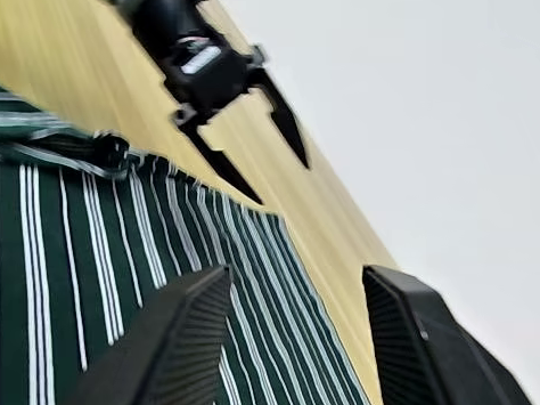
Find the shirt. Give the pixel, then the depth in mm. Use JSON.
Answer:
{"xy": [31, 299], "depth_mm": 185}

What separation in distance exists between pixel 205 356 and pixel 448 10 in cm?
80.7

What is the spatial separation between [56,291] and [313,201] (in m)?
0.492

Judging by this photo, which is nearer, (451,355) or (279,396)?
(451,355)

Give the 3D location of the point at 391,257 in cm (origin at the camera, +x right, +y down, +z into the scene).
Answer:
(25.0, 11.3, 70.9)

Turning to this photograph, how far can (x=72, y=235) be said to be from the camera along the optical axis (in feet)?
0.748

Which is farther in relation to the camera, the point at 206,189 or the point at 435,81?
the point at 435,81

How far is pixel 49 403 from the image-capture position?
0.161 m

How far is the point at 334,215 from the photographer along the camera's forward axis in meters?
0.665

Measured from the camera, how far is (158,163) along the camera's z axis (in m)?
0.341

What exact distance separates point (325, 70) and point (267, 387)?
692 mm

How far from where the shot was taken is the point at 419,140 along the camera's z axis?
712 mm

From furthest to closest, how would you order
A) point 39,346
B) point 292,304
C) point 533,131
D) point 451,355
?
point 533,131 > point 292,304 > point 39,346 > point 451,355

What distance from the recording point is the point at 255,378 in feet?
0.906

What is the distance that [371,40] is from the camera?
75.7cm

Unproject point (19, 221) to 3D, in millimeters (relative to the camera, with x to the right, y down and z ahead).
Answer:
(-152, 12, 208)

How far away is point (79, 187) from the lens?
0.844 feet

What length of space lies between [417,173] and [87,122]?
0.597 m
